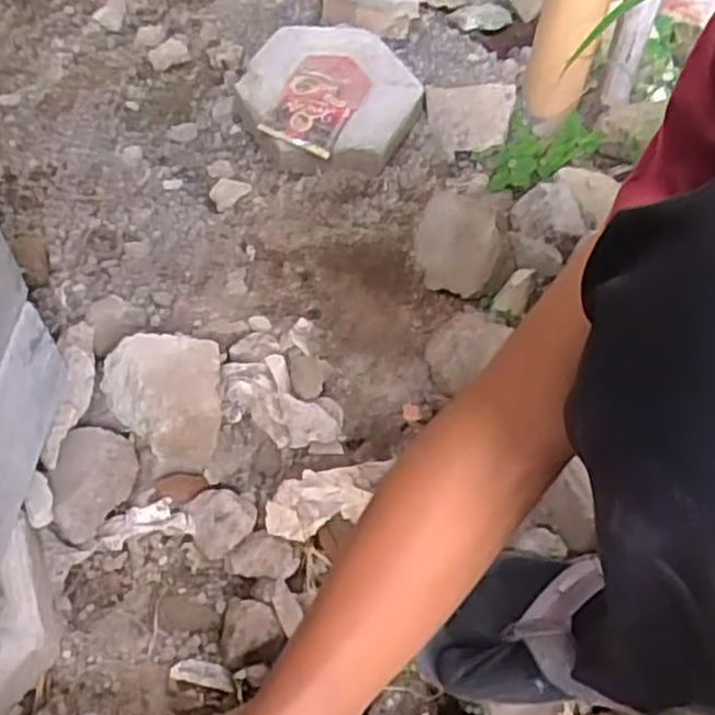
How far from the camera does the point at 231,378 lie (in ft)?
2.20

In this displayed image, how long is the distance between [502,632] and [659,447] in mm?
376

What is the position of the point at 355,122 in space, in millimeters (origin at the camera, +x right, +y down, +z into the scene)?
(-3, -266, 852)

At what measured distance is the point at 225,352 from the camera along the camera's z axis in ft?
2.34

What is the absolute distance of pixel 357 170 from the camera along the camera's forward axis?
0.88 m

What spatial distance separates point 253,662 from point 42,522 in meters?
0.20

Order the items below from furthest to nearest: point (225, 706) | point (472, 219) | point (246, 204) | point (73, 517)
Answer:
point (246, 204), point (472, 219), point (73, 517), point (225, 706)

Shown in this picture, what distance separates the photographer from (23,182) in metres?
0.83

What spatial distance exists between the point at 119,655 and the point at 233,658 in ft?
0.28

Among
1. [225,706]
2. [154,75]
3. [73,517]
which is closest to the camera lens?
[225,706]

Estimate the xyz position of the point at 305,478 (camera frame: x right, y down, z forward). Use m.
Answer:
(-0.044, 0.103, 0.627)

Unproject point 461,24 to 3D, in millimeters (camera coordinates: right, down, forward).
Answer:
(159, -509, 1164)

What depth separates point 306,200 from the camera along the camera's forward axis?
33.77 inches

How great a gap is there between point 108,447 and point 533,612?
364mm

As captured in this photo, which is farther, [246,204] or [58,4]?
[58,4]

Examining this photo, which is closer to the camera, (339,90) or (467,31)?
(339,90)

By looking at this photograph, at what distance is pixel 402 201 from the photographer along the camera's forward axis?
884 millimetres

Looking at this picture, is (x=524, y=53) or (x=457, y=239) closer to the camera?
(x=457, y=239)

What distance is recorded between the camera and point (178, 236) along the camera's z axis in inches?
31.82

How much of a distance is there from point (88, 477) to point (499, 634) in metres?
0.35

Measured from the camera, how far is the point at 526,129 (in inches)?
40.92

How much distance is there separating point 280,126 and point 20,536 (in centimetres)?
51.1

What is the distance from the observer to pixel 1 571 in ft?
1.71
